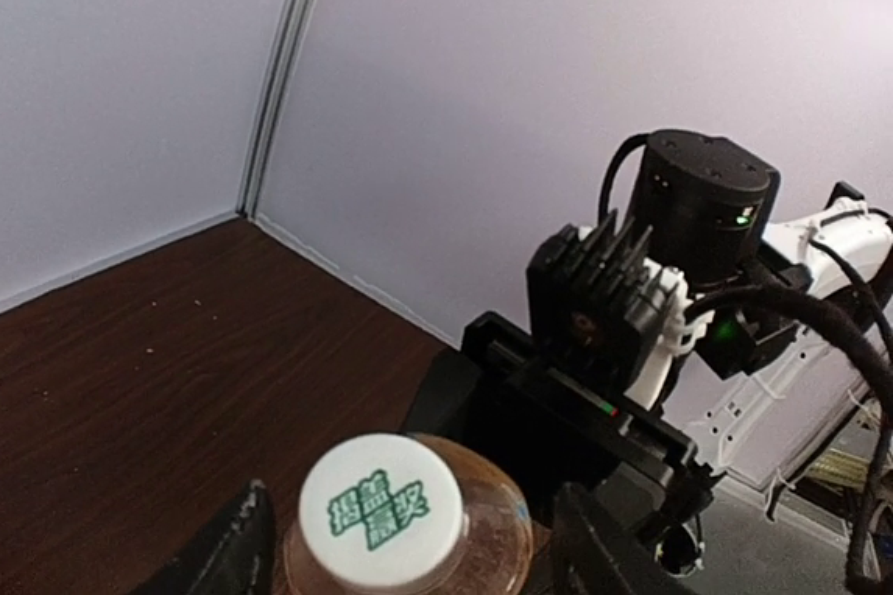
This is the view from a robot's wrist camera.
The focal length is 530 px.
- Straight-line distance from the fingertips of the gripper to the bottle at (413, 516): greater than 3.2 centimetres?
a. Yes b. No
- b
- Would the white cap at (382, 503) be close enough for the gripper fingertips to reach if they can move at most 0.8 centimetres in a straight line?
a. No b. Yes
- a
